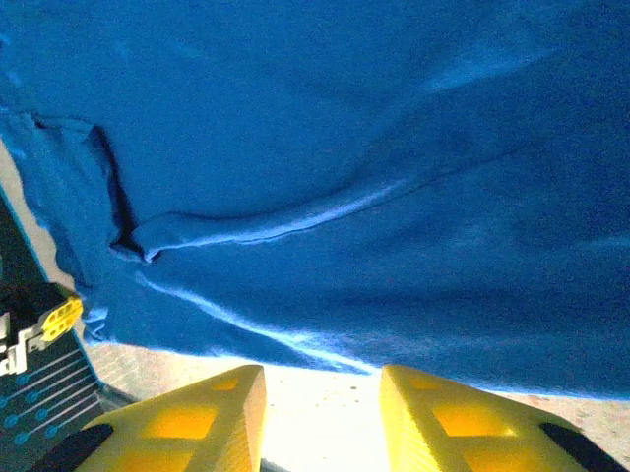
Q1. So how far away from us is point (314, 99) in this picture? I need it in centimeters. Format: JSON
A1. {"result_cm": 15.5}

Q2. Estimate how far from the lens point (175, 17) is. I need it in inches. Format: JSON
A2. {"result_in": 7.5}

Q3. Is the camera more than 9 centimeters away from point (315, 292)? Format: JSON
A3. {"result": true}

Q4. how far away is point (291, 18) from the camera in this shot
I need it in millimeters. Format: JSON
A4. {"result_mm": 148}

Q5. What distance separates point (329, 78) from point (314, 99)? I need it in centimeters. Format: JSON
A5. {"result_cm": 1.1}

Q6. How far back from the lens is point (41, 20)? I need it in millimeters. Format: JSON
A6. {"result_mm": 286}

